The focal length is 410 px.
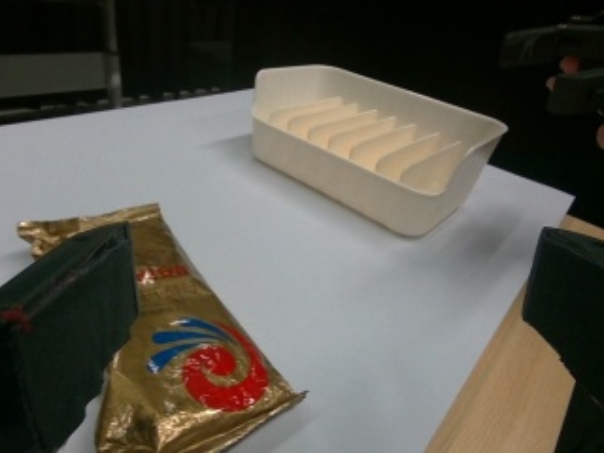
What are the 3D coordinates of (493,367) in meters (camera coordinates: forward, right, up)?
(0.267, 0.124, -0.091)

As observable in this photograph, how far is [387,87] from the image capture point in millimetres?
463

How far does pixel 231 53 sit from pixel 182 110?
1.347m

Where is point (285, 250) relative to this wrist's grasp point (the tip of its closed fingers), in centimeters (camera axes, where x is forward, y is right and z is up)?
(21.4, -2.0, -1.1)

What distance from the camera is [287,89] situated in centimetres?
46.7

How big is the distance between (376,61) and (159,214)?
0.946m

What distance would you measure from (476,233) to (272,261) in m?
0.209

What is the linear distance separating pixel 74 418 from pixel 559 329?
87 millimetres

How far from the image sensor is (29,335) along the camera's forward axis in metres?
0.053

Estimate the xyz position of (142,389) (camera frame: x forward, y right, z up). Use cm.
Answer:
(17.7, -7.0, -7.1)

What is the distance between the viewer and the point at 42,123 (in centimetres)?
45.5

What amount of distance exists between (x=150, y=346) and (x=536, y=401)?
8.94 inches

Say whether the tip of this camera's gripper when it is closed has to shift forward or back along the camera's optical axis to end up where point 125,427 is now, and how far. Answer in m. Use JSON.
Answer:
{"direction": "forward", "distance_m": 0.053}

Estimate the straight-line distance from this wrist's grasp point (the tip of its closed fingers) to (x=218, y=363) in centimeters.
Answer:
11.6

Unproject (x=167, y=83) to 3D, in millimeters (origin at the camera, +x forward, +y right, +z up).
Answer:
(2454, -817, 862)

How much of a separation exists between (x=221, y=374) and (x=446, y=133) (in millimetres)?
347

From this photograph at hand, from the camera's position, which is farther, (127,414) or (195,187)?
(195,187)

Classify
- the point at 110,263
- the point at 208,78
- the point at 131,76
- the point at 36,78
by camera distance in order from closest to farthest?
1. the point at 110,263
2. the point at 36,78
3. the point at 131,76
4. the point at 208,78

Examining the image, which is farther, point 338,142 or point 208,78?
point 208,78

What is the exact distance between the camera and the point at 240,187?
0.401 m

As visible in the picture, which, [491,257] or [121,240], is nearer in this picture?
[121,240]

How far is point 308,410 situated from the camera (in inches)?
8.42

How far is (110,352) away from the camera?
73mm

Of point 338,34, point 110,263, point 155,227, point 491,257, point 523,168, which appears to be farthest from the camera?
point 338,34

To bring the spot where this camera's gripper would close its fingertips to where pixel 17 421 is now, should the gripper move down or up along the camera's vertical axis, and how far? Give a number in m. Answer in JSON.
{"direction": "down", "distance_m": 0.018}

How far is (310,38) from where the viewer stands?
127.0 centimetres

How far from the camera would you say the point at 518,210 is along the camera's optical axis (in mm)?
456
